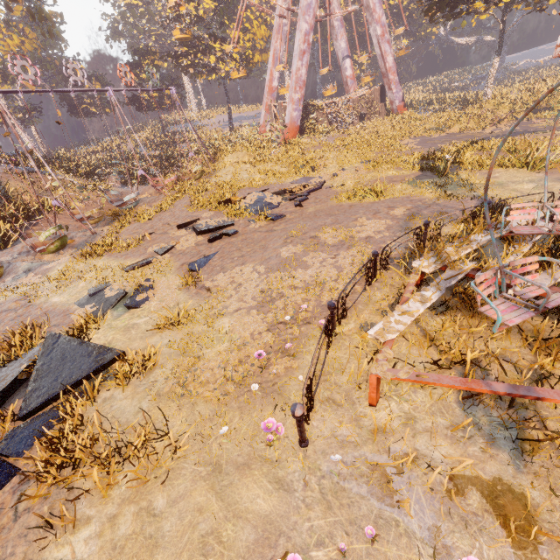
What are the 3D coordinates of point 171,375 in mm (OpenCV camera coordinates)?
(-1895, 1680, 4910)

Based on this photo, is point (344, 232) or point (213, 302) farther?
point (344, 232)

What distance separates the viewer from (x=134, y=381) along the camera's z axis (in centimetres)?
525

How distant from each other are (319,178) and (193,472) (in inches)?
611

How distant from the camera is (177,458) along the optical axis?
3686 millimetres

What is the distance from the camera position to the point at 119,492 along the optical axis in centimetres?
344

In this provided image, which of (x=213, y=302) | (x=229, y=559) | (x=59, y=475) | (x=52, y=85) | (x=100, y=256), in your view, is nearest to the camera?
(x=229, y=559)

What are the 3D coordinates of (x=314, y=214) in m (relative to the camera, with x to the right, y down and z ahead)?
(1.42, -2.67, 11.47)

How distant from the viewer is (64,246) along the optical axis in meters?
12.3

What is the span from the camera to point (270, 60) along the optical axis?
1291 inches

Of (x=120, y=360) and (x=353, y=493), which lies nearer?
(x=353, y=493)

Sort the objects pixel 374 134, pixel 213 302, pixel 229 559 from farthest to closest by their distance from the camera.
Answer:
pixel 374 134 > pixel 213 302 > pixel 229 559

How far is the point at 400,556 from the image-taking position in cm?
261

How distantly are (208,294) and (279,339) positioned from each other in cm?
306

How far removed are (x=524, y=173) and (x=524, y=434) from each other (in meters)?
12.0

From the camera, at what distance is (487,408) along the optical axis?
3.64 m

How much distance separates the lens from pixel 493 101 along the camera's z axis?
2786cm

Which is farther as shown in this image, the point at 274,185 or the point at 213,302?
the point at 274,185

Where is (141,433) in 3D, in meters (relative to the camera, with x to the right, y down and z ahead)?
(-2.00, 2.22, 4.05)

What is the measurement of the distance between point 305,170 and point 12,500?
59.4 ft

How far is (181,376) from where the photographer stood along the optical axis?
185 inches

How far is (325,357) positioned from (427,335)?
1649 millimetres

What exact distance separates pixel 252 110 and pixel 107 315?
73.9m
